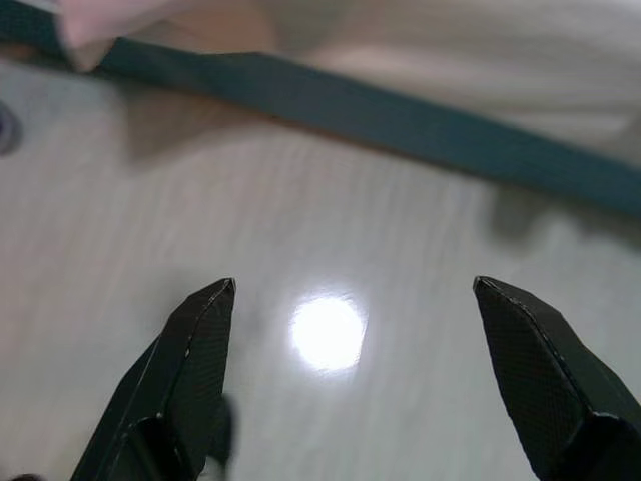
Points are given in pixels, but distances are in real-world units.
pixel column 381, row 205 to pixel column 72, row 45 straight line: 52 cm
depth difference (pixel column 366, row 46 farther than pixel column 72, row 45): 15 cm
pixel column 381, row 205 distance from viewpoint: 72 cm
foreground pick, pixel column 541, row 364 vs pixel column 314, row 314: pixel column 541, row 364
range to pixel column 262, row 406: 62 cm
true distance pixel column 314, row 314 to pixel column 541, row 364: 60 cm
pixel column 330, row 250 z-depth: 69 cm
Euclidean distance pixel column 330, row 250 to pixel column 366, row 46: 33 cm
